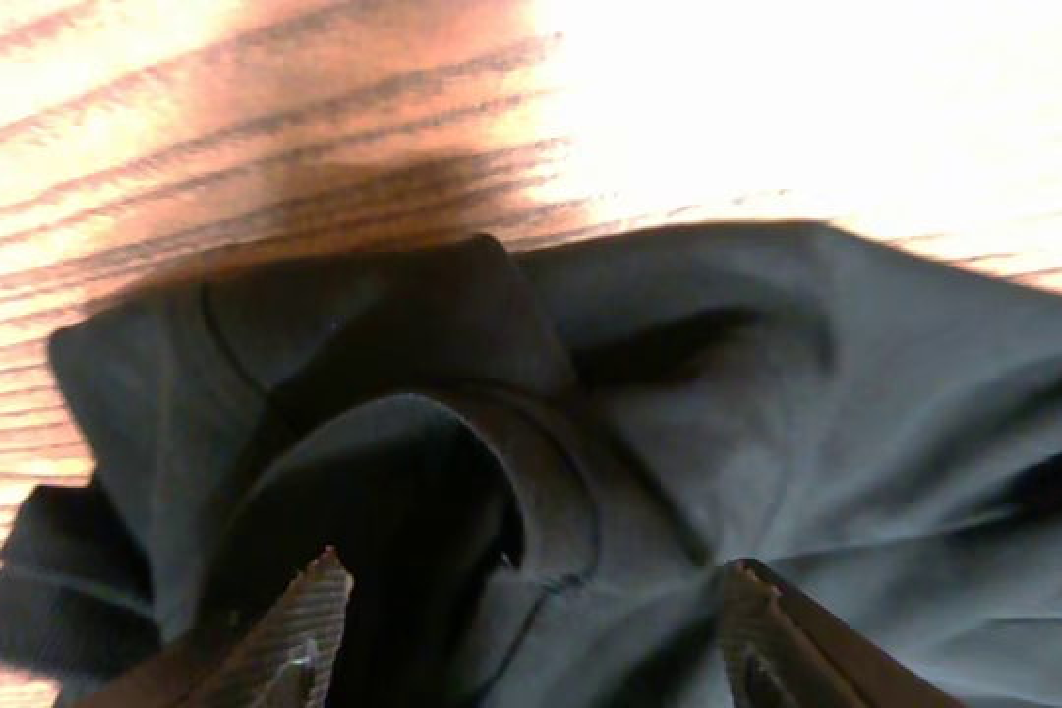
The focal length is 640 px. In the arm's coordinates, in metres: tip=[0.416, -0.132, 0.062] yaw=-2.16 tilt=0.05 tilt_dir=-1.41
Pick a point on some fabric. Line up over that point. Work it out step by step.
Fabric: pixel (563, 423)
Spot straight below the gripper: (527, 485)
Gap right in the picture ≈ 0.007 m
Gap up in the picture ≈ 0.004 m
Picture right, in the arm's axes = (cos(yaw), sin(yaw)) = (cos(-2.16), sin(-2.16)) = (-0.556, -0.831)
Picture up, in the arm's axes = (-sin(yaw), cos(yaw)) = (0.831, -0.556)
Move = gap right · picture right + gap up · picture up = 0.007 · (-0.556, -0.831) + 0.004 · (0.831, -0.556) = (-0.001, -0.008) m
Target = tip + move = (0.416, -0.132) + (-0.001, -0.008) = (0.415, -0.140) m
Distance to move = √((-0.001)² + (-0.008)²) = 0.008 m
Already lined up (within 0.02 m)? 0.008 < 0.02, so yes
